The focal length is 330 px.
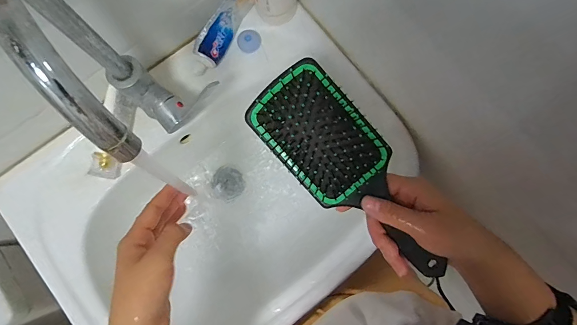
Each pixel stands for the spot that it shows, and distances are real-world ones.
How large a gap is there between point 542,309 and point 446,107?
0.227 m

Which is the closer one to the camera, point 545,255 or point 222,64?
point 545,255

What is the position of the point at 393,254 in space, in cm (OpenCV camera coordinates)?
(9.2, 8.1, 29.2)

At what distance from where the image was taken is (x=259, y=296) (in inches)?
22.41

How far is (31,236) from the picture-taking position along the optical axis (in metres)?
0.476

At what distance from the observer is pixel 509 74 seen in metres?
0.308

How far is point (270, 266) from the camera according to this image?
57.8 cm

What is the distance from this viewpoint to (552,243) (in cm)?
40.1

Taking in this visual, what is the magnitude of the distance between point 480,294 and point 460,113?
0.651 ft

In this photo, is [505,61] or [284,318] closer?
[505,61]

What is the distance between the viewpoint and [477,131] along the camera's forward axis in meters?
0.385

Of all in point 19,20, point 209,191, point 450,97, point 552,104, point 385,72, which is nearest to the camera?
point 19,20

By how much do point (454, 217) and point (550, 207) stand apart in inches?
6.96

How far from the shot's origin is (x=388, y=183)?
292mm

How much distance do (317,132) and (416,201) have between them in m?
0.103

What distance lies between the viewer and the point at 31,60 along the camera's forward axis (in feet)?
0.619

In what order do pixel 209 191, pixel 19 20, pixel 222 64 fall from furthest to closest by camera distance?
pixel 209 191
pixel 222 64
pixel 19 20

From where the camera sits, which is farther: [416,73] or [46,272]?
[46,272]

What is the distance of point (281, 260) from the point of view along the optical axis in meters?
0.575

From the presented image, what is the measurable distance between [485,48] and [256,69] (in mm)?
321

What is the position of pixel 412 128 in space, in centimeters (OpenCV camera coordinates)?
(18.4, -5.0, 49.9)

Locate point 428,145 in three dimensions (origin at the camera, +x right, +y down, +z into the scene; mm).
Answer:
(202, -24, 483)

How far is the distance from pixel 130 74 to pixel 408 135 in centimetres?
39.5
